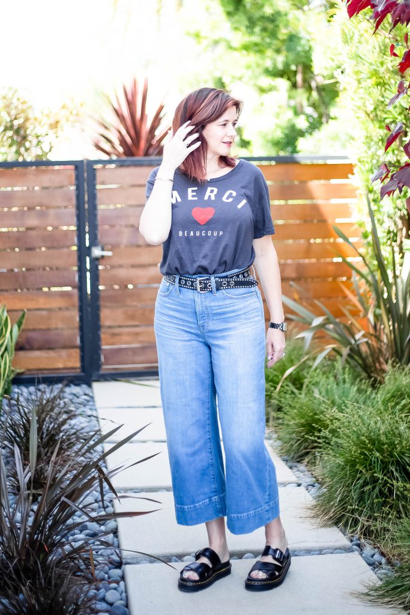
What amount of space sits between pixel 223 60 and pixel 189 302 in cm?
988

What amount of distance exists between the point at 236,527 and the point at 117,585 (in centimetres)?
48

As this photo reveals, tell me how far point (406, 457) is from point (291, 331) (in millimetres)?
2780

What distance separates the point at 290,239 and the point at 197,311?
391cm

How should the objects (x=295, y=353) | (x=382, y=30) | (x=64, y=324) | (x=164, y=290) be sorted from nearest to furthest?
1. (x=164, y=290)
2. (x=382, y=30)
3. (x=295, y=353)
4. (x=64, y=324)

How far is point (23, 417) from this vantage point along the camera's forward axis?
3566mm

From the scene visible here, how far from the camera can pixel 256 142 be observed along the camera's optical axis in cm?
1138

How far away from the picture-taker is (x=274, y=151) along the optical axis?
11.4 metres

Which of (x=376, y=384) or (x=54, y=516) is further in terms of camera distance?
(x=376, y=384)

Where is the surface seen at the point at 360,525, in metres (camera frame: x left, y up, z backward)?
(-0.64, -0.90, -2.90)

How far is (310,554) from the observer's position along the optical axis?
2.79m

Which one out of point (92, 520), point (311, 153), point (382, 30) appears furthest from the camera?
point (311, 153)

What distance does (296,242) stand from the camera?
6.19m

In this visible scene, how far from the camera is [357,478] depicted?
300cm

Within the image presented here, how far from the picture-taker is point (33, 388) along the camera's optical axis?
570cm

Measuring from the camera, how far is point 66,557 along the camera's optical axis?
7.09ft

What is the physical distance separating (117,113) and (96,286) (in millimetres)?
2344

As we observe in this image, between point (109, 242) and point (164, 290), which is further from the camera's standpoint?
point (109, 242)

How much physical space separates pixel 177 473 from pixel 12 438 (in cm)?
125

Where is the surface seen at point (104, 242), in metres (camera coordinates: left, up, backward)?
(0.85, 0.55, -5.96)

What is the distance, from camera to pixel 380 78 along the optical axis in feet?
15.2

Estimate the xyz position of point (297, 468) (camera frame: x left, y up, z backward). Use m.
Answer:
(-0.50, -0.88, -3.82)
